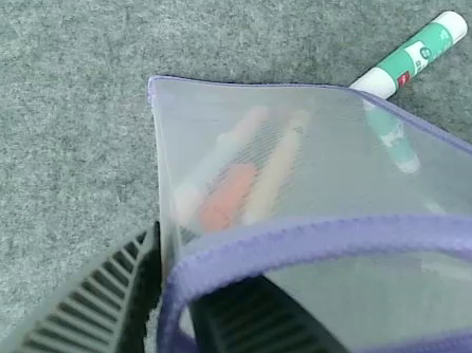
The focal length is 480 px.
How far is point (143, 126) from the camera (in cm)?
29.1
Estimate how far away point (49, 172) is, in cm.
28.5
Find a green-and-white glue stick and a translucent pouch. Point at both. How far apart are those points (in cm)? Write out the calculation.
Green-and-white glue stick: pixel (433, 40), depth ~ 28.8 cm
Translucent pouch: pixel (400, 233), depth ~ 9.6 cm
Gap across the image ~ 13.2 cm
Depth gap = 28.8 - 9.6 = 19.2 cm
Distance = sqrt(gap across the image**2 + depth gap**2) = sqrt(13.2**2 + 19.2**2) = 23.3 cm
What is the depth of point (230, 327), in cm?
9.5
